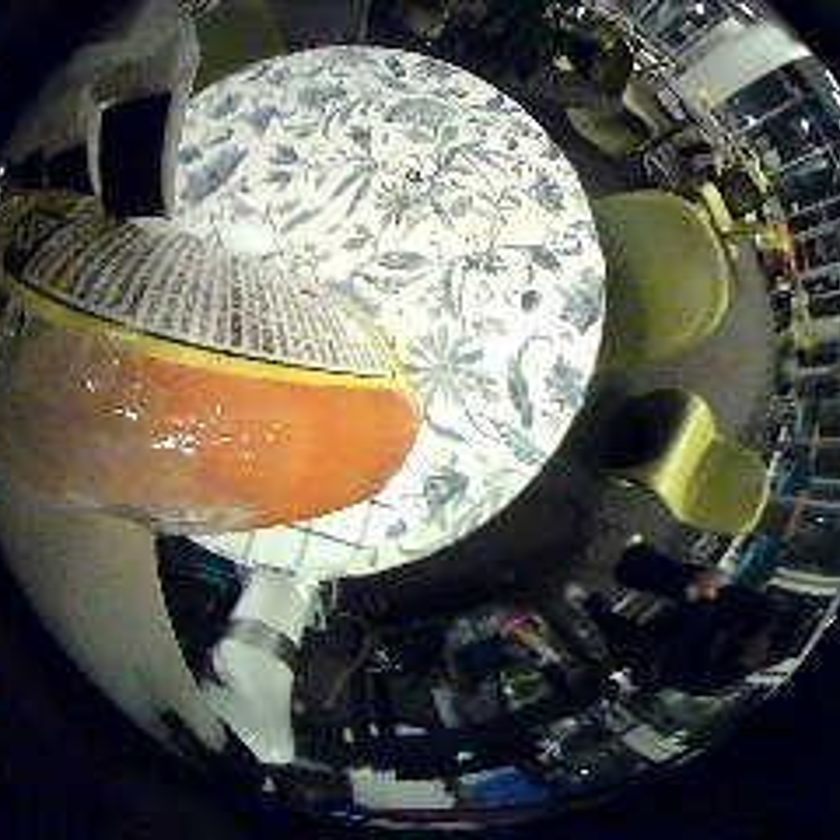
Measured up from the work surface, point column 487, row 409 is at 0.0 centimeters.
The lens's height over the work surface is 31.1 centimeters.
